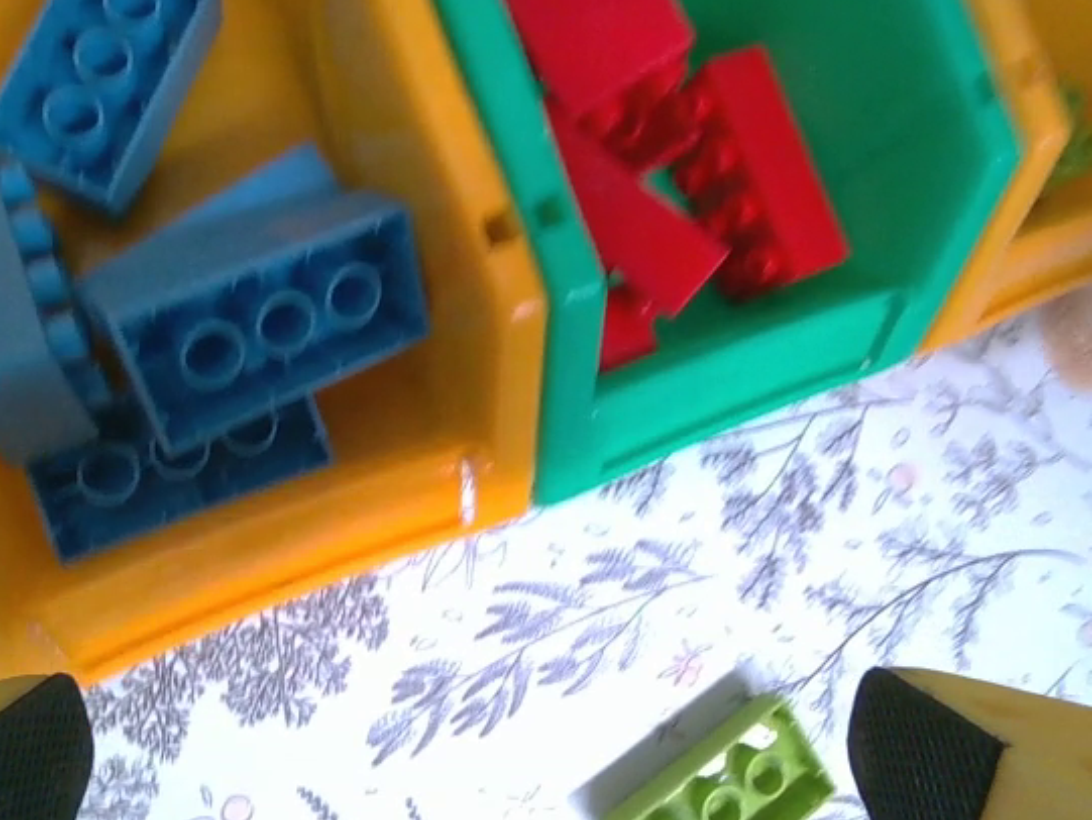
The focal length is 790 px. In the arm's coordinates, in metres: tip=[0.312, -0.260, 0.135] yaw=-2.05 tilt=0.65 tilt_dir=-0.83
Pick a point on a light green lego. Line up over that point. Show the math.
Light green lego: pixel (719, 806)
Spot straight below the gripper: (350, 620)
Offset right in the picture ≈ 0.102 m
Offset up in the picture ≈ -0.054 m
Picture right, in the arm's axes = (cos(yaw), sin(yaw)) = (cos(-2.05), sin(-2.05)) = (-0.461, -0.887)
Picture up, in the arm's axes = (-sin(yaw), cos(yaw)) = (0.887, -0.461)
Move = offset right × picture right + offset up × picture up = 0.102 × (-0.461, -0.887) + (-0.054) × (0.887, -0.461) = (-0.095, -0.066) m
New position = tip + move = (0.312, -0.260) + (-0.095, -0.066) = (0.217, -0.326) m
Distance to move = √((-0.095)² + (-0.066)²) = 0.116 m
Lined up before the move (within 0.02 m)? 0.116 ≥ 0.02, so no
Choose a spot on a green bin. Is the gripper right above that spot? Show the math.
Green bin: pixel (749, 368)
Spot straight below the gripper: (350, 620)
Offset right in the picture ≈ 0.094 m
Offset up in the picture ≈ 0.062 m
Picture right, in the arm's axes = (cos(yaw), sin(yaw)) = (cos(-2.05), sin(-2.05)) = (-0.461, -0.887)
Picture up, in the arm's axes = (-sin(yaw), cos(yaw)) = (0.887, -0.461)
Move = offset right × picture right + offset up × picture up = 0.094 × (-0.461, -0.887) + 0.062 × (0.887, -0.461) = (0.012, -0.112) m
New position = tip + move = (0.312, -0.260) + (0.012, -0.112) = (0.324, -0.372) m
Distance to move = √(0.012² + (-0.112)²) = 0.113 m
Lined up (within 0.02 m)? 0.113 ≥ 0.02, so no
